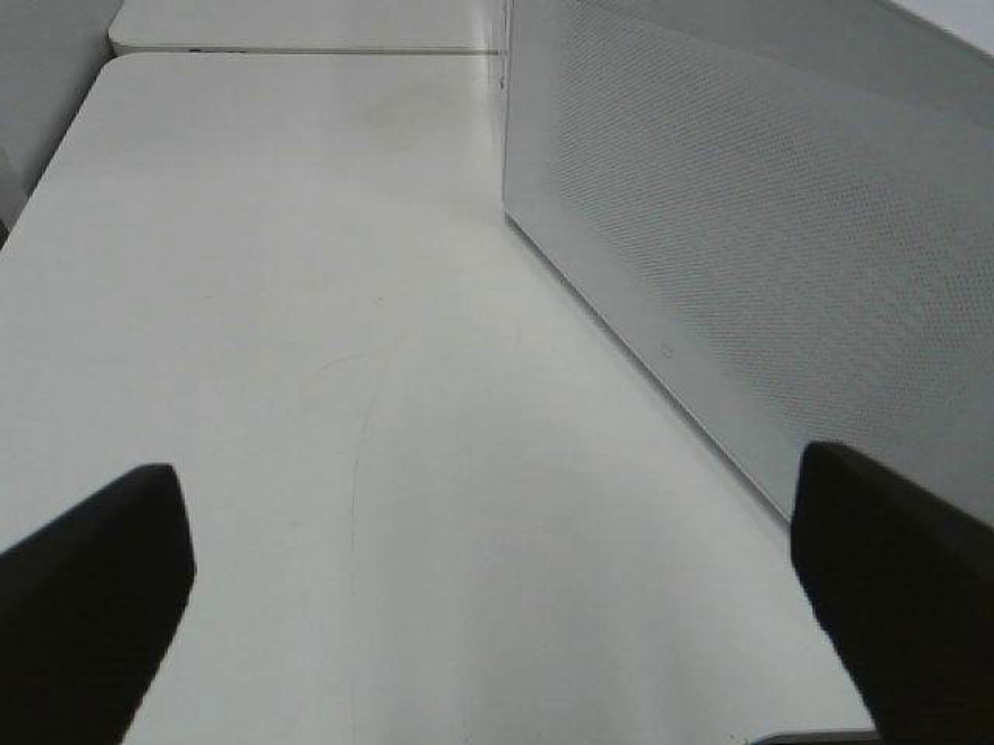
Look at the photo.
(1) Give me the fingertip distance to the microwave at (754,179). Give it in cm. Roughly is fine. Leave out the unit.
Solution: 25
